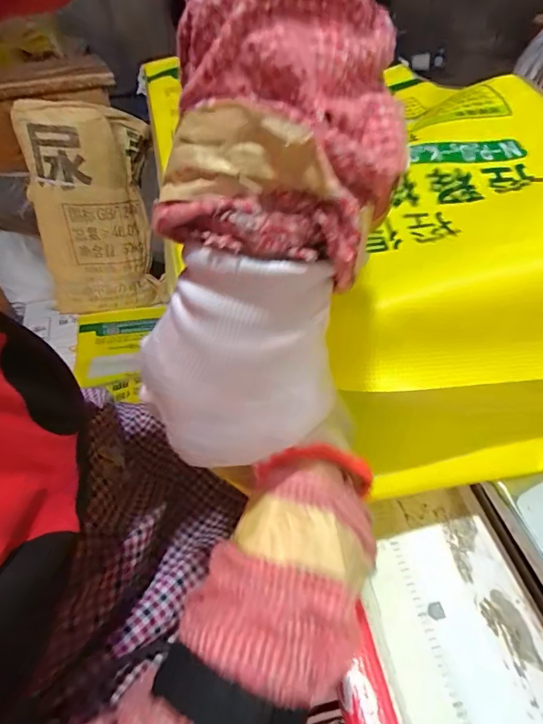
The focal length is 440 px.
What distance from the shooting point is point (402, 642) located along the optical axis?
11.15 inches

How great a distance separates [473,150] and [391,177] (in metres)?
0.312

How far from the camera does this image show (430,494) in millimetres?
356

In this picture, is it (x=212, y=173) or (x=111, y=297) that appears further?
(x=111, y=297)

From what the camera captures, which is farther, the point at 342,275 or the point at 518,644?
the point at 518,644

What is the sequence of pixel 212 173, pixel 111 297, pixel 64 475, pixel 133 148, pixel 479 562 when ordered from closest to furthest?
pixel 212 173 < pixel 64 475 < pixel 479 562 < pixel 133 148 < pixel 111 297

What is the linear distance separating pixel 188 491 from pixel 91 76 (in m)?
1.191

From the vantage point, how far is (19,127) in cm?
113.5

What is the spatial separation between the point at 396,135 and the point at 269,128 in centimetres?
4.3

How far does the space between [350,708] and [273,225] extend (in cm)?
28.3

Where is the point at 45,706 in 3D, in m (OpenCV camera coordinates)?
(-0.151, 0.231, 0.291)

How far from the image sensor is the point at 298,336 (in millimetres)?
168

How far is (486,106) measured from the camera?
433 millimetres

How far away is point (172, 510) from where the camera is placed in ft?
1.490

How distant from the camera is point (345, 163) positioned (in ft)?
0.438

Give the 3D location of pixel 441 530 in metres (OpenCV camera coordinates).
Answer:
(0.132, 0.131, 0.334)

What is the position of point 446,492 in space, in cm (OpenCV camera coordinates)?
(14.5, 10.8, 35.7)

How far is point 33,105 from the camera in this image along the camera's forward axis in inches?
43.92

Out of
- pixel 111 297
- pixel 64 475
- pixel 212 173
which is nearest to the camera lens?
pixel 212 173

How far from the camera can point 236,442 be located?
18.7 centimetres

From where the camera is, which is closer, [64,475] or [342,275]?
[342,275]

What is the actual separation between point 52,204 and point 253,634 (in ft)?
4.391

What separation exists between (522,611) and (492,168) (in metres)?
0.344
